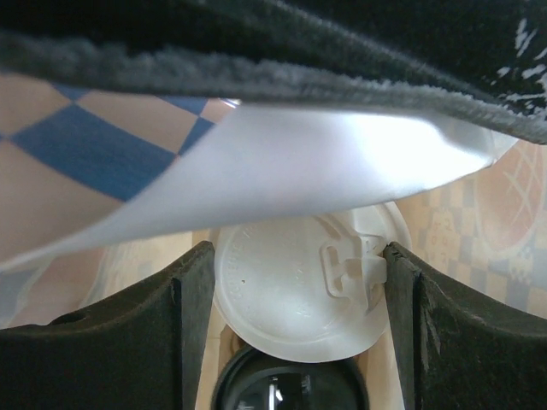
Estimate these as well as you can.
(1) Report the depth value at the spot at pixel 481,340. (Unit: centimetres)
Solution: The spot at pixel 481,340 is at a depth of 6 centimetres.
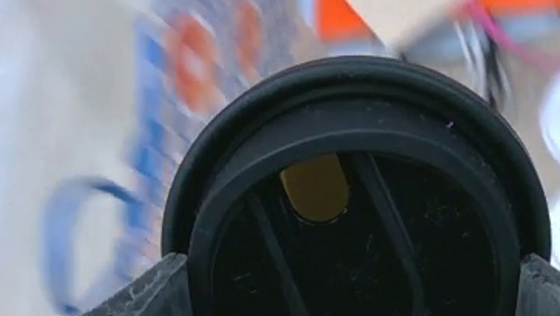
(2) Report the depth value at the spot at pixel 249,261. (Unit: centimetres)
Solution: The spot at pixel 249,261 is at a depth of 14 centimetres.
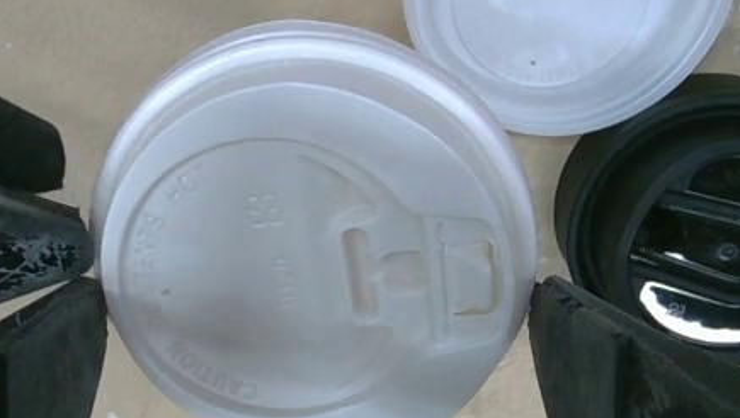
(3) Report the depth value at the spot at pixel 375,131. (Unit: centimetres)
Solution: The spot at pixel 375,131 is at a depth of 13 centimetres.
